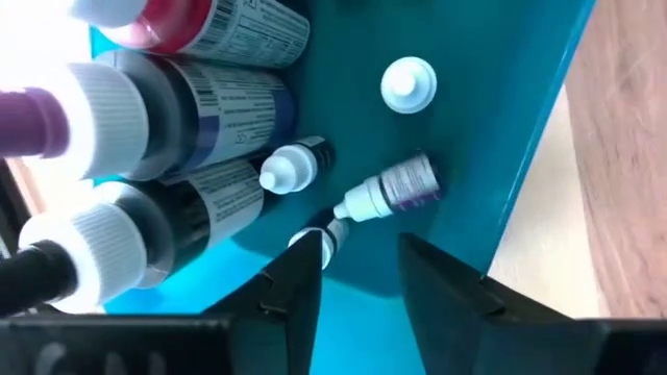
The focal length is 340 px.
Would you say the spot at pixel x=59, y=61 is behind the tiny bottle @ x=388, y=192, depth-wise, from the camera's view?
yes
Would you say the spot at pixel x=297, y=272 is behind the spot at pixel x=609, y=307, depth-wise, from the camera's view?
no
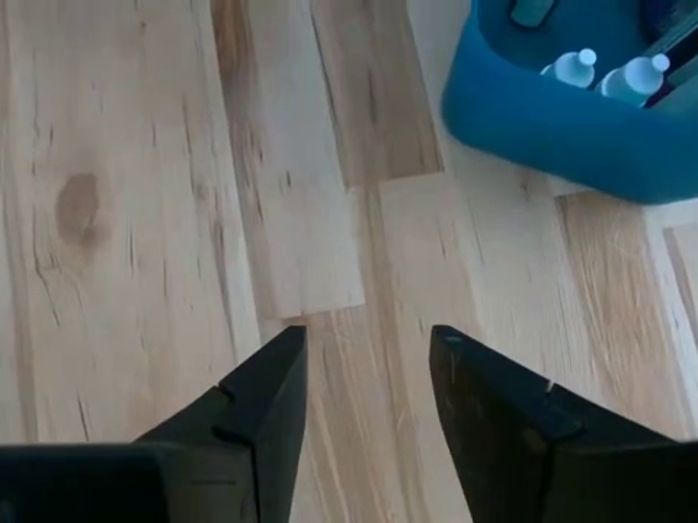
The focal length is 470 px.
Would you say the spot at pixel x=618, y=477 is behind the box @ x=583, y=132, depth-wise, from the camera's view?
no
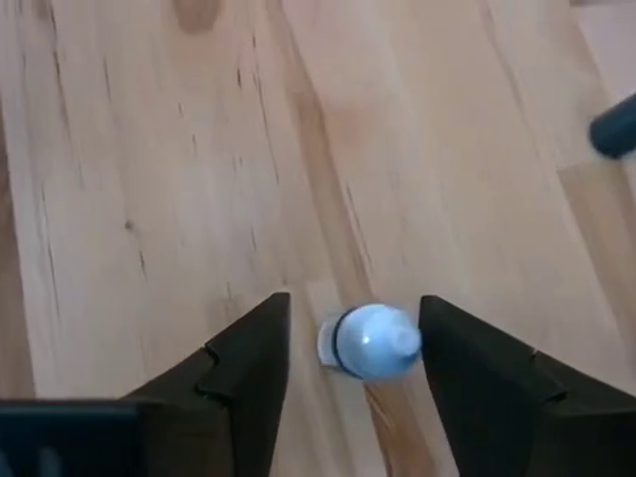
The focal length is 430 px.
Would you say the spot at pixel x=150, y=276 is behind the small dropper bottle @ x=367, y=339, depth-wise, from the camera's view?
yes
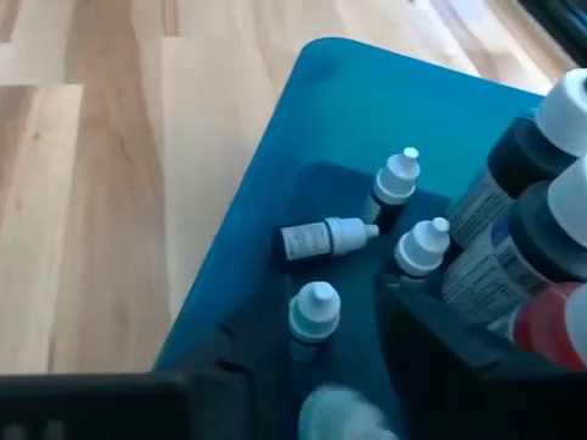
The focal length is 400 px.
Would you say the spot at pixel x=493, y=161 is behind the spot at pixel x=333, y=73, depth-wise, from the camera's view?
no
